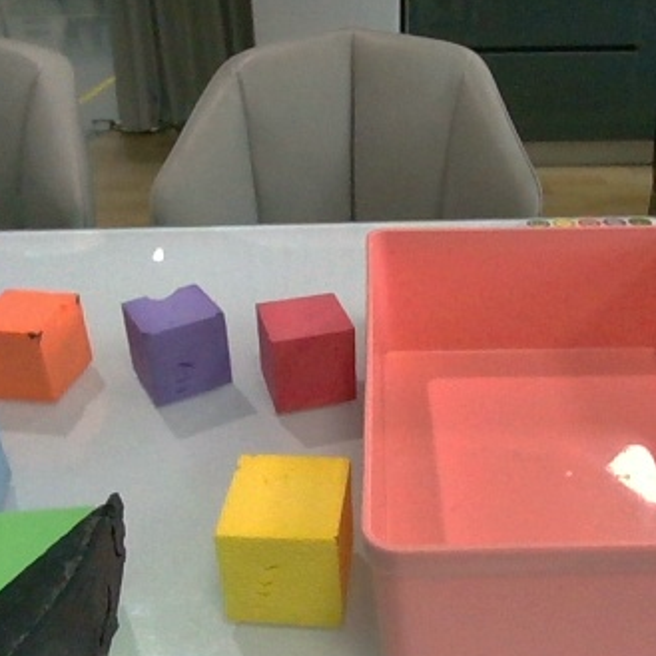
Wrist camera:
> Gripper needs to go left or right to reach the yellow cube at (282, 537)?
left
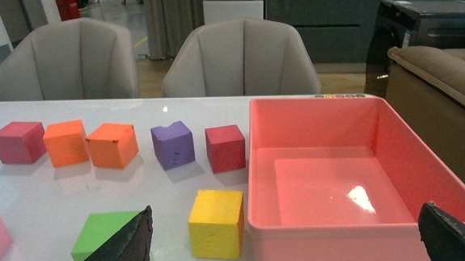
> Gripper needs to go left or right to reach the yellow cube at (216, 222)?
left
